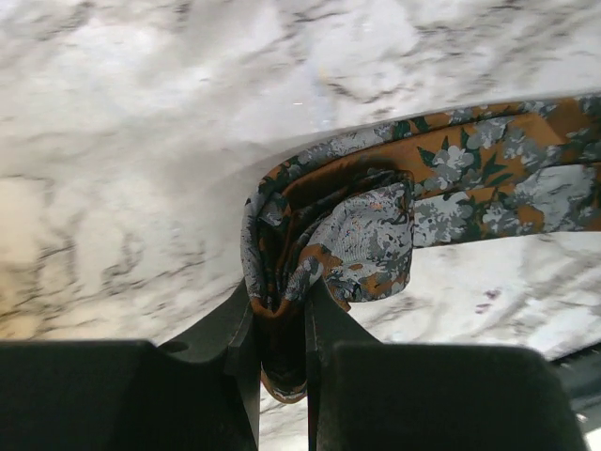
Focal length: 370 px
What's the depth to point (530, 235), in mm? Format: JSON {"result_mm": 210}
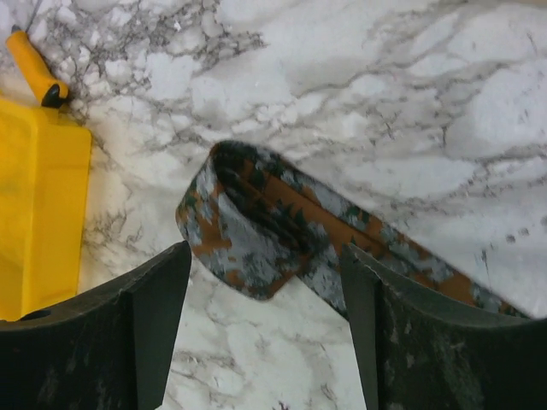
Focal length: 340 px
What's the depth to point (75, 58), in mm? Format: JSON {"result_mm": 350}
